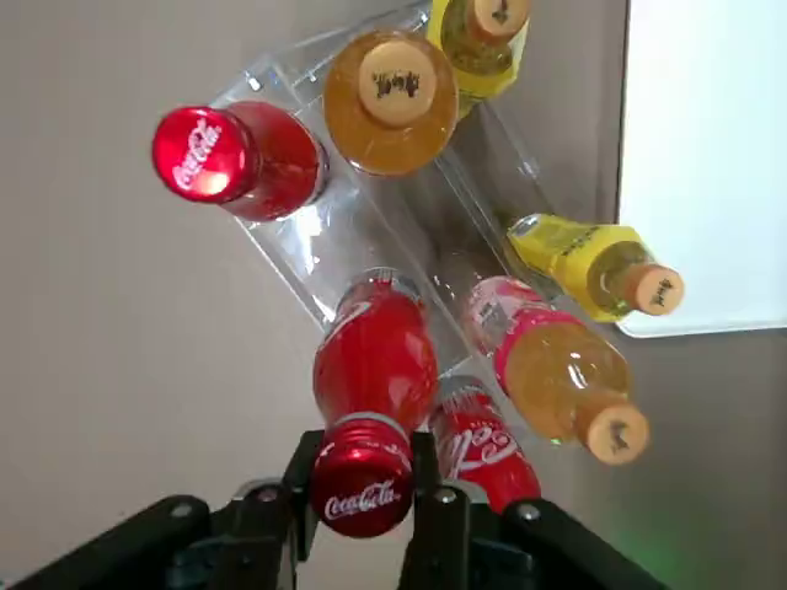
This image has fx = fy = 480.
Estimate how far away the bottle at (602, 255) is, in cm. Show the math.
Actual span ≈ 5.8 cm
Endpoints: (570, 295), (626, 228)
Span in pixels = sqrt((626 - 570)^2 + (295 - 228)^2) = 87 px
Distance from the camera = focal length * actual span / span in pixels = 480 * 5.8 / 87 = 32.0 cm
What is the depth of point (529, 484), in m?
0.242
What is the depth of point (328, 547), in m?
0.560
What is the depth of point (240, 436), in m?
0.519
